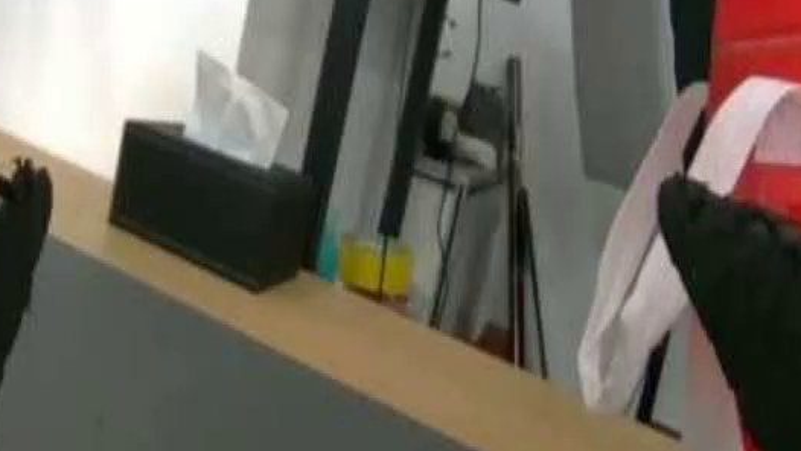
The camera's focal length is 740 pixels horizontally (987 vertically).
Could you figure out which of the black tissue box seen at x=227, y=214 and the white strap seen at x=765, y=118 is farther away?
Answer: black tissue box
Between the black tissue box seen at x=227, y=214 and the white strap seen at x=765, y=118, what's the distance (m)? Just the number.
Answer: 0.61
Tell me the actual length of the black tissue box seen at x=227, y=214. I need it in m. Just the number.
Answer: 0.23
